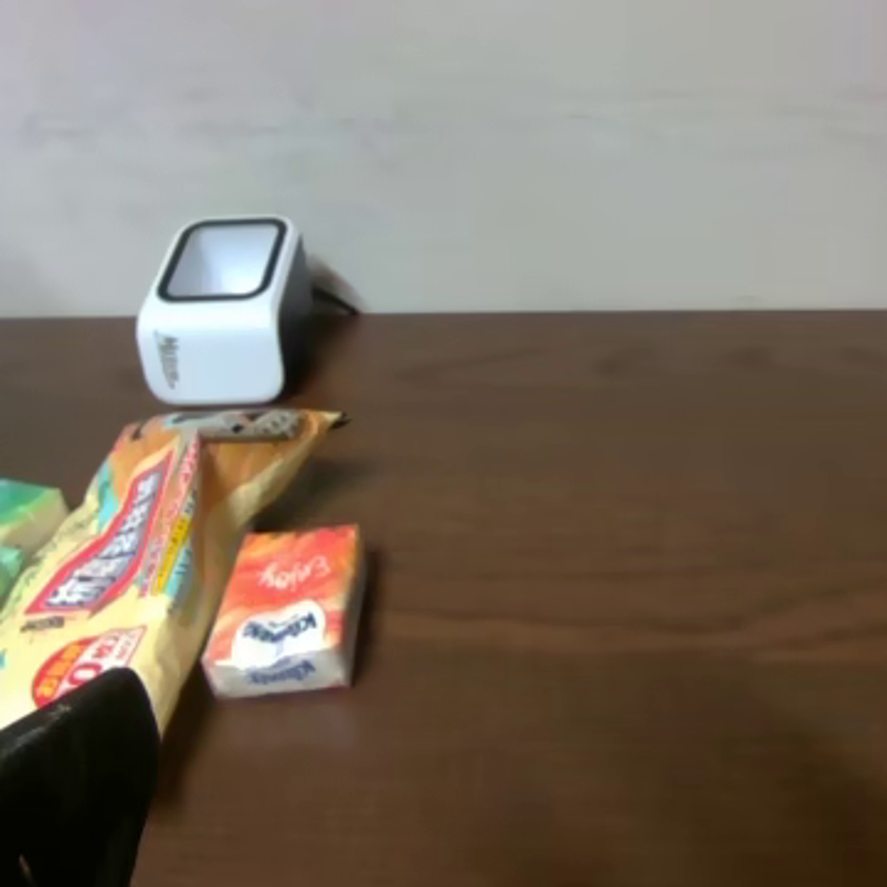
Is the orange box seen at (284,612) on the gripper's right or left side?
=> left
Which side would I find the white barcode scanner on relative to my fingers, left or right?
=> left
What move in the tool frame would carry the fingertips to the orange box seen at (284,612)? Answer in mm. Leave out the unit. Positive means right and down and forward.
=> (-101, 116, 178)
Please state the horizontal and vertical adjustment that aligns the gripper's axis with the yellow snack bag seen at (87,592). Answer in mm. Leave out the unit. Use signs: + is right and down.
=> (-179, 111)
